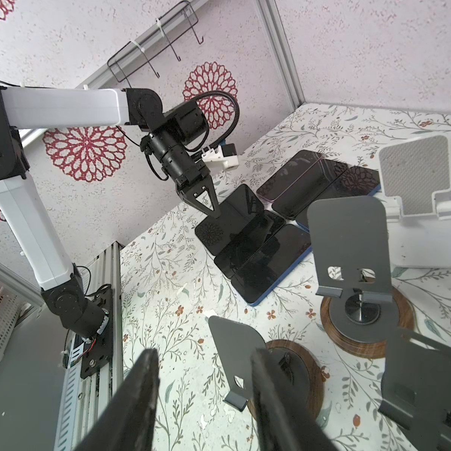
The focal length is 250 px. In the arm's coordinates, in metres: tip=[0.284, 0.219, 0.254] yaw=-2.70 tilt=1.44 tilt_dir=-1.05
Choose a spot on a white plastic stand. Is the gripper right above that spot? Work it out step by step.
White plastic stand: pixel (414, 163)
Going straight down, the gripper lands: below the picture
Offset right in the picture ≈ 0.197 m
Offset up in the picture ≈ 0.215 m
Picture right, in the arm's axes = (cos(yaw), sin(yaw)) = (cos(-2.70), sin(-2.70)) = (-0.904, -0.427)
Picture up, in the arm's axes = (-sin(yaw), cos(yaw)) = (0.427, -0.904)
Move = offset right × picture right + offset up × picture up = 0.197 × (-0.904, -0.427) + 0.215 × (0.427, -0.904) = (-0.086, -0.278) m
New position = tip + move = (0.284, 0.219) + (-0.086, -0.278) = (0.198, -0.059) m
Distance to move = √((-0.086)² + (-0.278)²) = 0.291 m
Lined up (within 0.02 m)? 0.291 ≥ 0.02, so no
